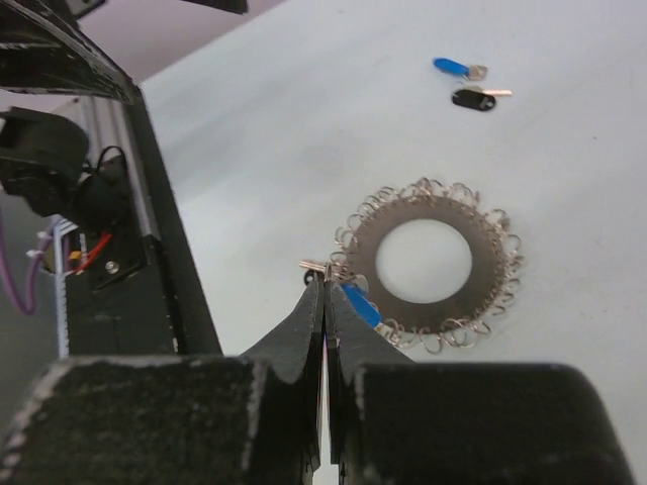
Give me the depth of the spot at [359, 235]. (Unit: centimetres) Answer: ~38.6 cm
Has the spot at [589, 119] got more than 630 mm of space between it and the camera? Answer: no
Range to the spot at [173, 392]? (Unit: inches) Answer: ~1.3 in
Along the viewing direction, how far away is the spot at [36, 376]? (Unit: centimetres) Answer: ~41.9 cm
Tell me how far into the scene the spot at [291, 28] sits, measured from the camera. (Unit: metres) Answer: ~0.594 m
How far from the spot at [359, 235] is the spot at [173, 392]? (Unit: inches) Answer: ~14.0 in
